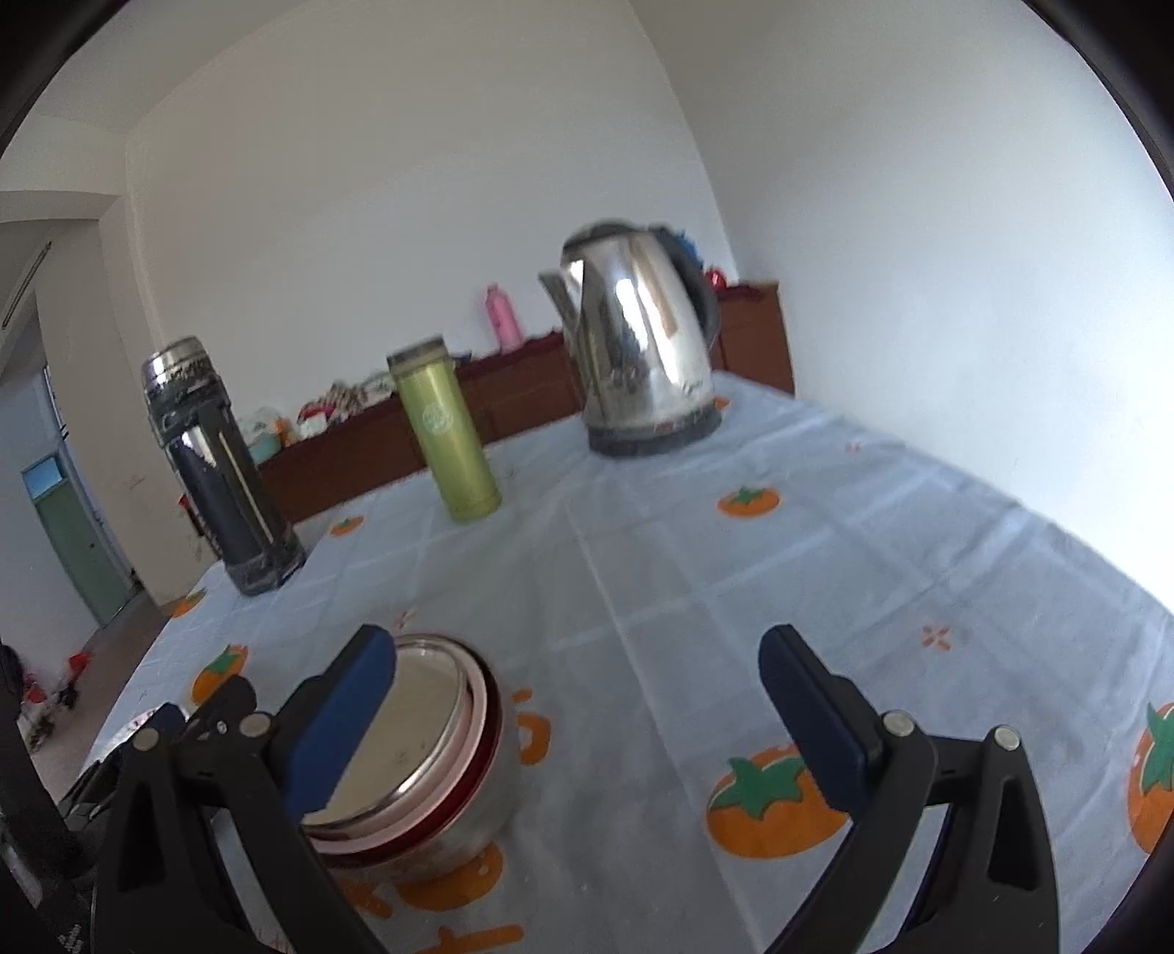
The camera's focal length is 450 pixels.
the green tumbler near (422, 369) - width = 5.7 centimetres
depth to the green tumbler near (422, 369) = 39.2 centimetres
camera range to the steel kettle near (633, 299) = 41.6 centimetres
